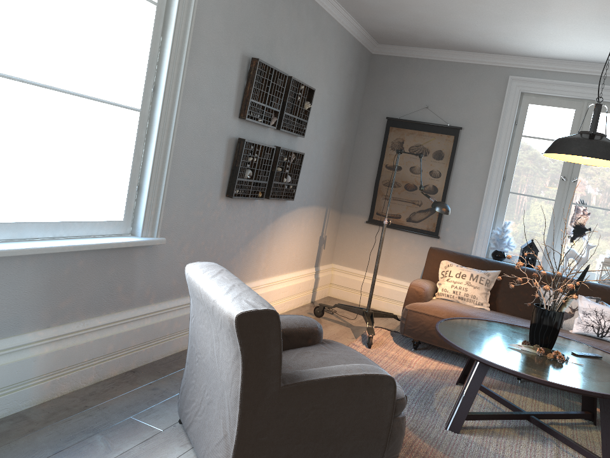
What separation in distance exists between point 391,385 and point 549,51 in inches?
153

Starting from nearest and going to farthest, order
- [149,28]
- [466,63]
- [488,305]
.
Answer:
[149,28], [488,305], [466,63]

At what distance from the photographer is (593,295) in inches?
183

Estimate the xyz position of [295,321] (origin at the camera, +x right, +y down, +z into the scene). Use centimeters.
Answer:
(-5, 47, 289)

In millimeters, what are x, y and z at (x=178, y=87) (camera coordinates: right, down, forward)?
(-706, -788, 3135)

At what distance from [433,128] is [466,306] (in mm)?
1955

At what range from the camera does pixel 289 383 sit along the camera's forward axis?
215cm

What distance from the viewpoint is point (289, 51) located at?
4.28m

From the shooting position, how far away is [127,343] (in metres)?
3.19

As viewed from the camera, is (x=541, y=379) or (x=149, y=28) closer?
(x=541, y=379)

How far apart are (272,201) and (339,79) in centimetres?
152

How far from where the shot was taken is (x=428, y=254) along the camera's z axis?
17.1 ft

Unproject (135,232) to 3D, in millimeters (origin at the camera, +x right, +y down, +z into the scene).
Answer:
(-943, 19, 3149)

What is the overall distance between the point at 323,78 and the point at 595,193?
2.73m

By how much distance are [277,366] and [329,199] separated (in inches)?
147

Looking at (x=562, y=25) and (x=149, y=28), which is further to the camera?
(x=562, y=25)

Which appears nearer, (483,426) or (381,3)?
(483,426)

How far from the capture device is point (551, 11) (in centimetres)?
398

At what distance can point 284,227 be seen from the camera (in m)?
4.87

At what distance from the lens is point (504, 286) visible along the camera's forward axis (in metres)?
4.89

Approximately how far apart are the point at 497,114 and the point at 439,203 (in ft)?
5.80

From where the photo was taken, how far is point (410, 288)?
471 cm

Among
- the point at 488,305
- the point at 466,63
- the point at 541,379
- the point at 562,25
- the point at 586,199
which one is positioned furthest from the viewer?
the point at 466,63
